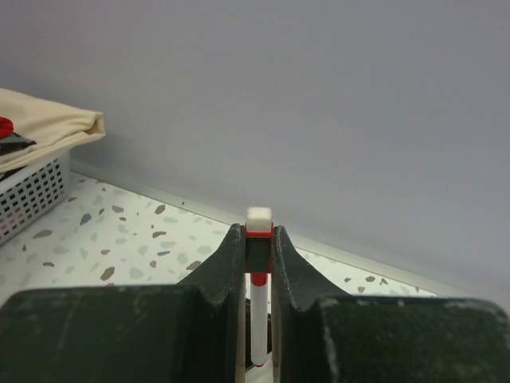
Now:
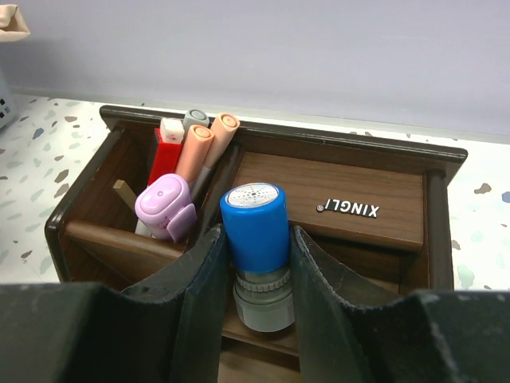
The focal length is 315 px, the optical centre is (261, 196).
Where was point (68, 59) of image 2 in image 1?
[125, 152]
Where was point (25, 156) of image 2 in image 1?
[72, 244]
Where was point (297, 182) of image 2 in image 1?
out of view
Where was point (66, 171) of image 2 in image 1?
[112, 268]
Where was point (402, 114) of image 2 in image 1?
[412, 264]
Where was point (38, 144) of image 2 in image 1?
[85, 232]
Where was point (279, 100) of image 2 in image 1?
[309, 229]
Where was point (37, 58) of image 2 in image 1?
[95, 144]
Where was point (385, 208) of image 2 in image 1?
out of view
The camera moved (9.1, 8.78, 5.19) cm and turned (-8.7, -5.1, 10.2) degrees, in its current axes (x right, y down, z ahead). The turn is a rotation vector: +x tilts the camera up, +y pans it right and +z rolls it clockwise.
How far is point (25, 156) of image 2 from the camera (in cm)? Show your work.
Match in image 1: (72, 244)
Lens distortion: small
With the camera's turn undone = (72, 244) rotated by (8.7, 5.1, -10.2) degrees = (118, 223)
Shift in x = 118 - 25 = 93 px
Pixels from centre = 118 - 261 = -143 px
Depth = (focal length × move right - pixels from centre × move ahead) / shift = (315 × 9.1 - (-143) × 5.19) / 93 = (2866.5 - (-742.17)) / 93 = 3608.67 / 93 = 38.8 cm
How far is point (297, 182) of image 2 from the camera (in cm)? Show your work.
Match in image 1: out of view, so can't triangulate
Depth ≈ 15.9 cm
